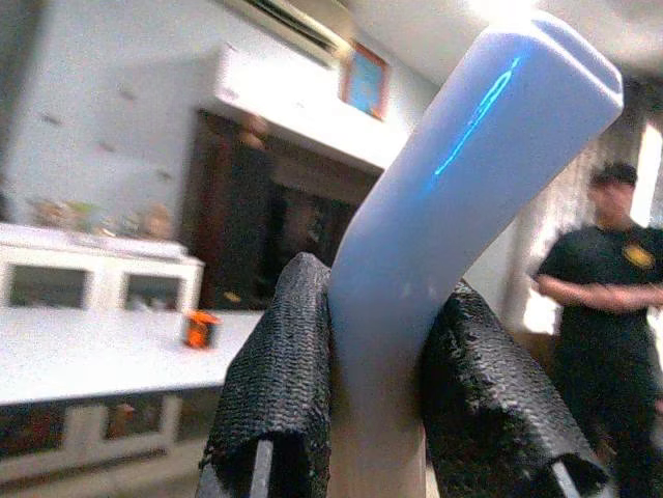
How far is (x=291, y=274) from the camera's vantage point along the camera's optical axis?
83 mm

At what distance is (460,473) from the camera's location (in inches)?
2.44

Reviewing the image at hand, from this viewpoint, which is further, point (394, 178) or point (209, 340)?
point (209, 340)

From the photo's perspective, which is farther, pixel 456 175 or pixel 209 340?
pixel 209 340

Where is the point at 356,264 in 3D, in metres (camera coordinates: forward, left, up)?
(0.072, -0.004, -0.004)

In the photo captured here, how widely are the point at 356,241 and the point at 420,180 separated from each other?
15mm

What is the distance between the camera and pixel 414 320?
71 millimetres

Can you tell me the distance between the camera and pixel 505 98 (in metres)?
0.064

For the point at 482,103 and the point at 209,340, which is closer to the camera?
the point at 482,103

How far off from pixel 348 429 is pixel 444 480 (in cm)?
2.0

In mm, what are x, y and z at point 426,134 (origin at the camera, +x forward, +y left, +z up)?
(69, -16, 18)

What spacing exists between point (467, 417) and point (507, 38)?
57 mm

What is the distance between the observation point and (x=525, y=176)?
0.067 metres

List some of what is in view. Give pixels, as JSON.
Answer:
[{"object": "person", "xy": [607, 322]}]

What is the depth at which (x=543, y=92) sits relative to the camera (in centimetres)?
6.4

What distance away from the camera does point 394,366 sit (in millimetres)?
73

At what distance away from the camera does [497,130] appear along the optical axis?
0.065 metres
